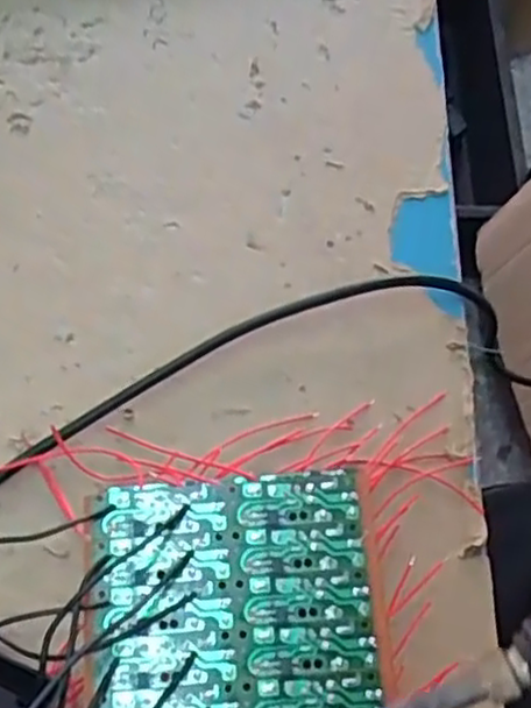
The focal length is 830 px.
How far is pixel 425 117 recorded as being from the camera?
397mm

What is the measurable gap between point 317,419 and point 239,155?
132mm

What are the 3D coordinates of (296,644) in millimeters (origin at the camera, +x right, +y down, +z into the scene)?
(10, 93, 260)

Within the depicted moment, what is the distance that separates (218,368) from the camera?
33.6 cm

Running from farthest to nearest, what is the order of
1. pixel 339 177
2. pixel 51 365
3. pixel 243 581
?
pixel 339 177, pixel 51 365, pixel 243 581

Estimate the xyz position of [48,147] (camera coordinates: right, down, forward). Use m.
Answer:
(-0.099, -0.094, 0.384)

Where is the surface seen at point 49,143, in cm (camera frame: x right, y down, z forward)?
(-9.9, -9.6, 38.5)

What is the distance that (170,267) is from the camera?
0.360 m

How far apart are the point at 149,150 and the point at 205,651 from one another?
228 millimetres

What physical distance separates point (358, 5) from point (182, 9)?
88 mm

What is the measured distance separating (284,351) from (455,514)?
0.094 m

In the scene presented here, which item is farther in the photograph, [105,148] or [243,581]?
[105,148]

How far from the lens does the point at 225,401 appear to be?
13.11 inches

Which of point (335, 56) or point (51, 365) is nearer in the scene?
point (51, 365)

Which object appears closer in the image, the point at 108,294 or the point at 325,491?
the point at 325,491

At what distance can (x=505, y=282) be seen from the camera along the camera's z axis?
0.985 m

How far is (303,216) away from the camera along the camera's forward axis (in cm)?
37.3

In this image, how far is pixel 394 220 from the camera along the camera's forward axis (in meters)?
0.374

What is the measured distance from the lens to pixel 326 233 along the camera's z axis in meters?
0.369

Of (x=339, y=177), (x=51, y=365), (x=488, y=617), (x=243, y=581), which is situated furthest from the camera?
(x=339, y=177)

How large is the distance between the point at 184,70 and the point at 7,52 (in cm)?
8.5

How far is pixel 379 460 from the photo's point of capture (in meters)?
0.322

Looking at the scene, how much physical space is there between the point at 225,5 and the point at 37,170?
0.131 metres
